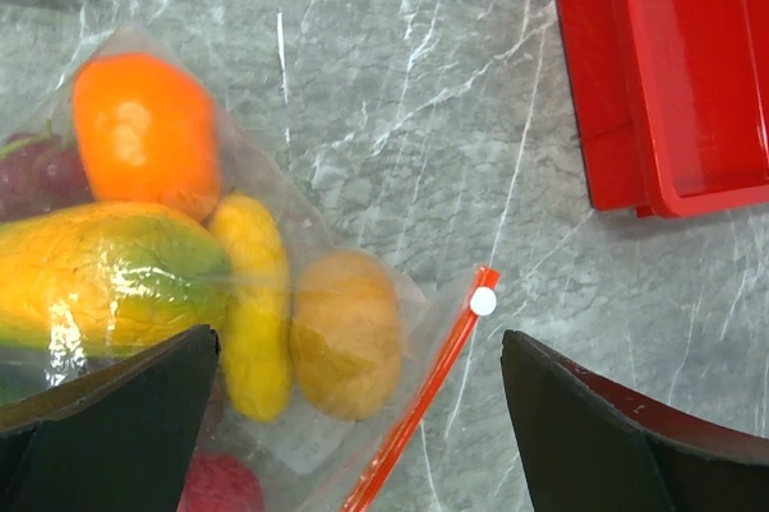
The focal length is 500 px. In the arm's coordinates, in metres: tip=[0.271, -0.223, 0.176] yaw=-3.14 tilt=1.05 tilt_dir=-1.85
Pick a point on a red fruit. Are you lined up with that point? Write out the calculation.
Red fruit: pixel (224, 507)
Going straight down, the gripper lands at: (269, 336)
Gap right in the image ≈ -0.020 m
Gap up in the image ≈ -0.080 m
Image right, in the arm's axes = (cos(yaw), sin(yaw)) = (cos(-3.14), sin(-3.14)) = (-1.000, -0.002)
Image up, in the arm's axes = (-sin(yaw), cos(yaw)) = (0.002, -1.000)
Move = gap right × image right + gap up × image up = -0.020 × (-1.000, -0.002) + (-0.080) × (0.002, -1.000) = (0.020, 0.080) m
New position = tip + move = (0.271, -0.223) + (0.020, 0.080) = (0.291, -0.143) m
Distance to move = √(0.020² + 0.080²) = 0.082 m
Lined up (within 0.02 m)? 0.082 ≥ 0.02, so no
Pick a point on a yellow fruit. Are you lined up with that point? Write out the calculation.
Yellow fruit: pixel (256, 326)
Going straight down, the gripper lands at: (269, 336)
Gap right in the image ≈ -0.007 m
Gap up in the image ≈ 0.005 m
Image right, in the arm's axes = (cos(yaw), sin(yaw)) = (cos(-3.14), sin(-3.14)) = (-1.000, -0.002)
Image up, in the arm's axes = (-sin(yaw), cos(yaw)) = (0.002, -1.000)
Move = gap right × image right + gap up × image up = -0.007 × (-1.000, -0.002) + 0.005 × (0.002, -1.000) = (0.007, -0.005) m
New position = tip + move = (0.271, -0.223) + (0.007, -0.005) = (0.278, -0.228) m
Distance to move = √(0.007² + (-0.005)²) = 0.009 m
Lined up (within 0.02 m)? 0.009 < 0.02, so yes
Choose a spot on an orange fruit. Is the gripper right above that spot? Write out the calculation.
Orange fruit: pixel (142, 112)
Going straight down, the gripper lands at: (269, 336)
Gap right in the image ≈ -0.064 m
Gap up in the image ≈ 0.092 m
Image right, in the arm's axes = (cos(yaw), sin(yaw)) = (cos(-3.14), sin(-3.14)) = (-1.000, -0.002)
Image up, in the arm's axes = (-sin(yaw), cos(yaw)) = (0.002, -1.000)
Move = gap right × image right + gap up × image up = -0.064 × (-1.000, -0.002) + 0.092 × (0.002, -1.000) = (0.064, -0.092) m
New position = tip + move = (0.271, -0.223) + (0.064, -0.092) = (0.335, -0.315) m
Distance to move = √(0.064² + (-0.092)²) = 0.112 m
Lined up (within 0.02 m)? 0.112 ≥ 0.02, so no
